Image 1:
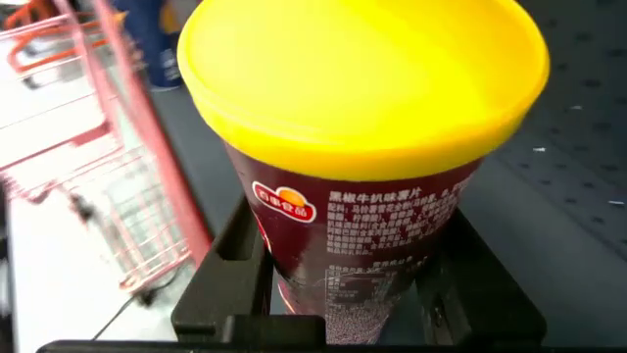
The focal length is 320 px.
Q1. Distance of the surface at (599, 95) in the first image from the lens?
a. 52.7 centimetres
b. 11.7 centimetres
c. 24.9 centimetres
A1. c

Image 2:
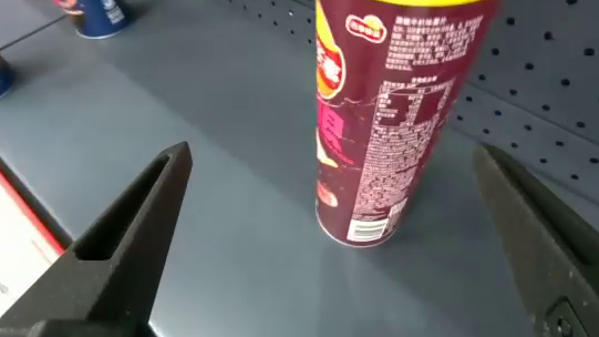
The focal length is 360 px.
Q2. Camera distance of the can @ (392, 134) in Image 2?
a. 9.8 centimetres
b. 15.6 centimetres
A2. b

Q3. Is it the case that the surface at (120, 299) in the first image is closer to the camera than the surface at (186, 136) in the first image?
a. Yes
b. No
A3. b

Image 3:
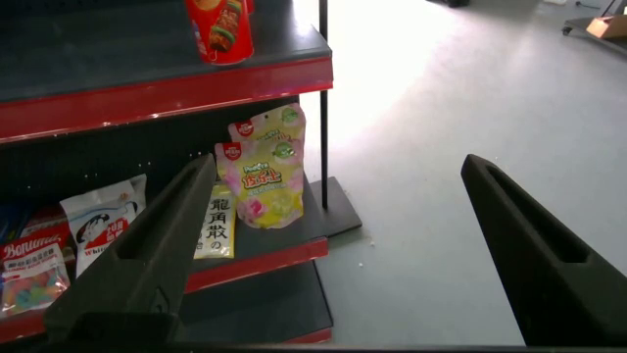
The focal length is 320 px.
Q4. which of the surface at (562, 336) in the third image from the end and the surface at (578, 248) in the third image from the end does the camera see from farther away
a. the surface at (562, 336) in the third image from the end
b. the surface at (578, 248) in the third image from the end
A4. b

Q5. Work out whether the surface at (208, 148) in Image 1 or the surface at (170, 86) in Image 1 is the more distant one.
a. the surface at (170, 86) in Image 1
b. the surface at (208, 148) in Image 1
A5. a

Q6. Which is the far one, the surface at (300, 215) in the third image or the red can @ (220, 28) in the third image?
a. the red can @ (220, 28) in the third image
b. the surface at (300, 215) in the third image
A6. b

